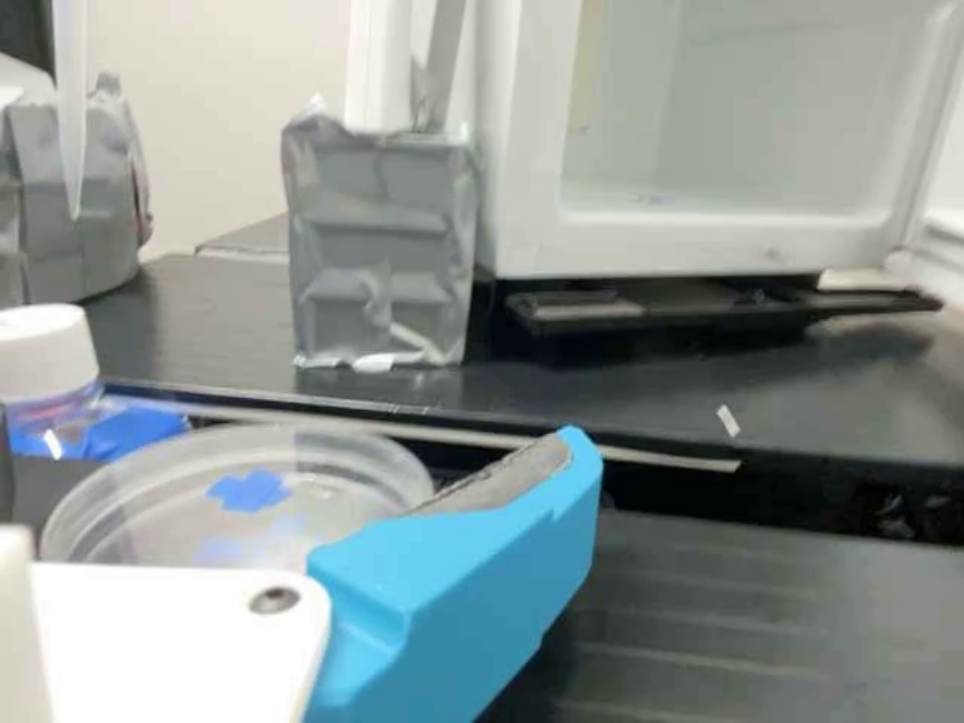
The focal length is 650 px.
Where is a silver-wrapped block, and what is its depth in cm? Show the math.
Position in the image: (384, 249)
Edges: (379, 133), (379, 368)
Size in the image = 368 - 133 = 235 px
Actual size ≈ 11.4 cm
Depth = focal length · actual size / size in the image = 650 · 11.4 / 235 = 31.5 cm
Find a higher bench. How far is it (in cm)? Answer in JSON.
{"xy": [604, 390], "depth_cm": 32.7}
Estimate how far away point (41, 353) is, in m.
0.237
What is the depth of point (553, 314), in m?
0.350
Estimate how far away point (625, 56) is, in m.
0.654
